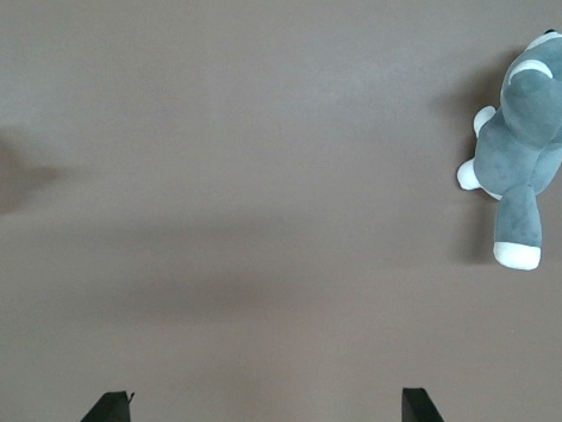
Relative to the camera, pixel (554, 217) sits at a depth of 63 cm.
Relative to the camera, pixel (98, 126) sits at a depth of 64 cm.
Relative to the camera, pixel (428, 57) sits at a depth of 60 cm.
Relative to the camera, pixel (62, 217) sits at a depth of 66 cm.
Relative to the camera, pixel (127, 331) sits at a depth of 68 cm.
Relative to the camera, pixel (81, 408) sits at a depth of 70 cm.
